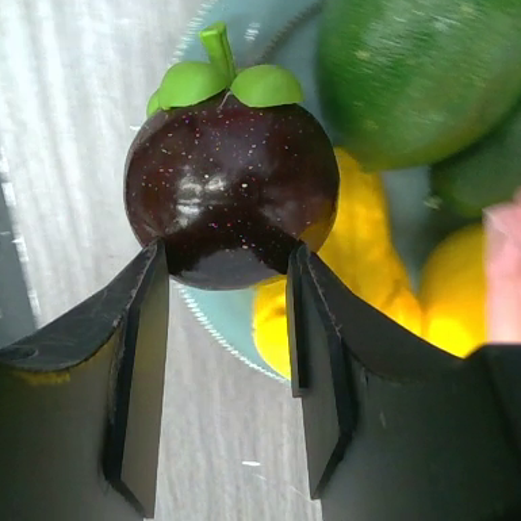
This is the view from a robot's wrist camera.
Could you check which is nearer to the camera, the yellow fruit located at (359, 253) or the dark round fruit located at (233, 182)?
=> Should be the dark round fruit.
